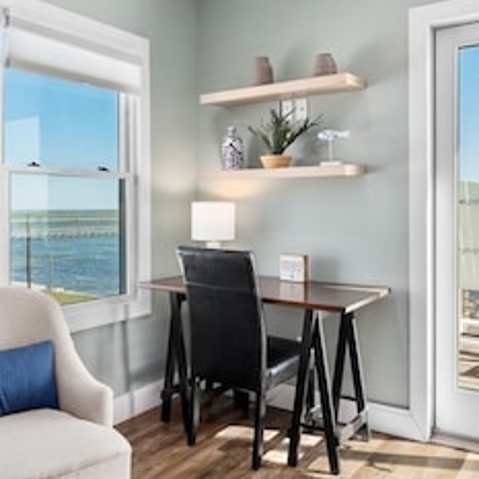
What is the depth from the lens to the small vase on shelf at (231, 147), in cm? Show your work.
Edges: (233, 124), (233, 170)
Real span across the view ≈ 27.0 cm
Span in pixels = 170 - 124 = 46 px
Focal length ≈ 560 px
Distance = focal length × real span / span in pixels = 560 × 27.0 / 46 = 328.7 cm
